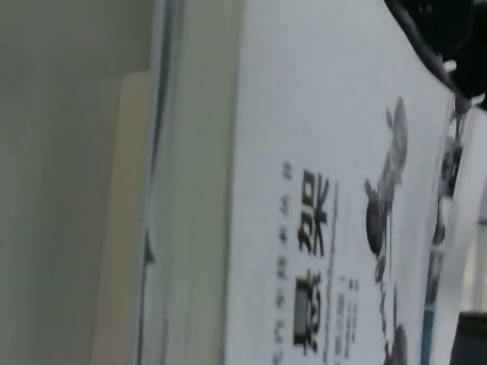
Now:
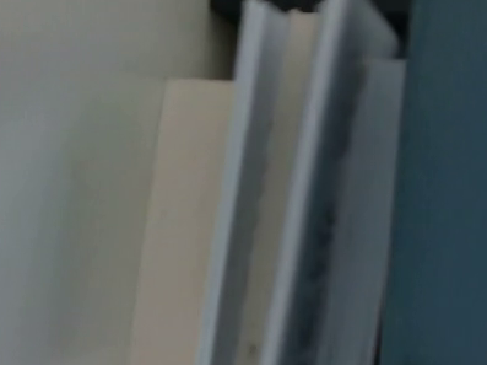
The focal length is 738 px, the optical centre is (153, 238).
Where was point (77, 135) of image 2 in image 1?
[40, 95]
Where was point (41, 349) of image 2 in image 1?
[6, 260]
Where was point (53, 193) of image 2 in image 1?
[17, 134]
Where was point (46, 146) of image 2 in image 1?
[10, 95]
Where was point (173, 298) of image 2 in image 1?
[130, 246]
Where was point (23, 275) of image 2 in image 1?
out of view
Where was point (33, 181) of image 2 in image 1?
out of view
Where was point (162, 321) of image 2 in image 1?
[122, 267]
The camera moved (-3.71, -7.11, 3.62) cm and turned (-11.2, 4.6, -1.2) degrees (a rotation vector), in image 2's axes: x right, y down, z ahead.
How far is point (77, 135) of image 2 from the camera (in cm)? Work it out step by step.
Same point in image 1: (40, 95)
Lens distortion: small
Without the rotation = (40, 95) rotated by (11.2, -4.6, 1.2) degrees = (-26, -70)
Disparity in y = -70 - 135 = -205 px
Pixels from centre = -70 - 238 = -308 px
Depth = (focal length · move down - pixels from centre · move ahead) / disparity = (738 · (-7.11) - (-308) · 3.62) / (-205) = (-5247.18 - (-1114.96)) / (-205) = -4132.22 / (-205) = 20.2 cm
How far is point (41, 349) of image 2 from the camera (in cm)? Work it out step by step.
Same point in image 1: (6, 260)
Lens distortion: small
Without the rotation = (6, 260) rotated by (11.2, -4.6, 1.2) degrees = (-58, 110)
Disparity in y = 110 - 349 = -239 px
Pixels from centre = 110 - 238 = -128 px
Depth = (focal length · move down - pixels from centre · move ahead) / disparity = (738 · (-7.11) - (-128) · 3.62) / (-239) = (-5247.18 - (-463.36)) / (-239) = -4783.82 / (-239) = 20.0 cm
